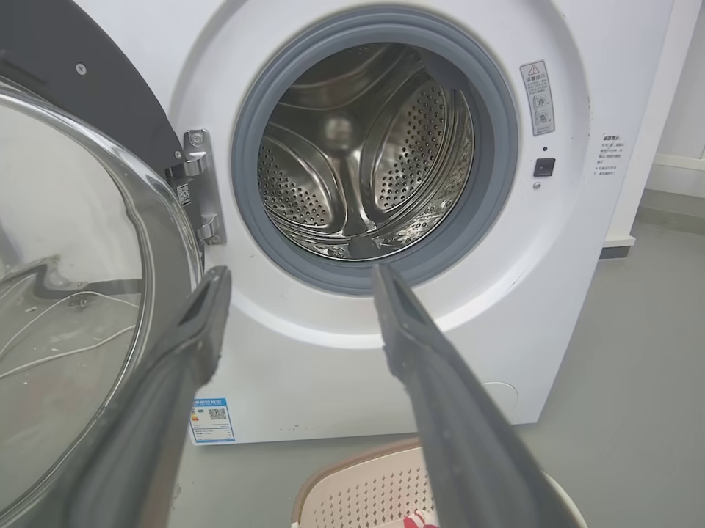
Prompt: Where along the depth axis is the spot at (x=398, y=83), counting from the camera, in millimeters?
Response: 732 mm

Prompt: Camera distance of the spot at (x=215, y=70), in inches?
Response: 14.3 in

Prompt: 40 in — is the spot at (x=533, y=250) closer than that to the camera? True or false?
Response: true

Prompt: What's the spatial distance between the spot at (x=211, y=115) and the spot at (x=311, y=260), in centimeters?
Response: 22.2 cm

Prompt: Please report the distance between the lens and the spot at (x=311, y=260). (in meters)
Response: 0.496 m

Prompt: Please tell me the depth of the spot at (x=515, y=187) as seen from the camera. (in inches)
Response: 18.6 in

